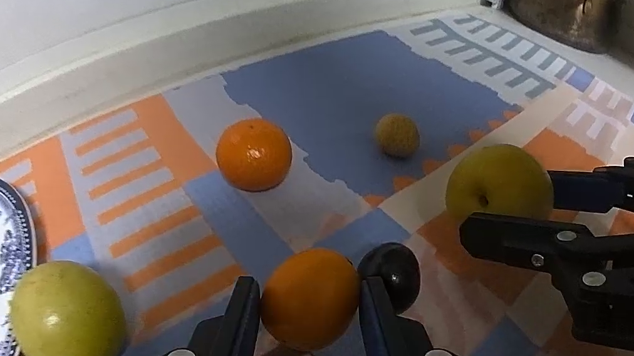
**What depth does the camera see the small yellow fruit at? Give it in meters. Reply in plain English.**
Roughly 0.221 m.

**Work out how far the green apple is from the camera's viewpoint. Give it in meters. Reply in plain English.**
Somewhere near 0.112 m.

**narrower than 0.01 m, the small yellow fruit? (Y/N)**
N.

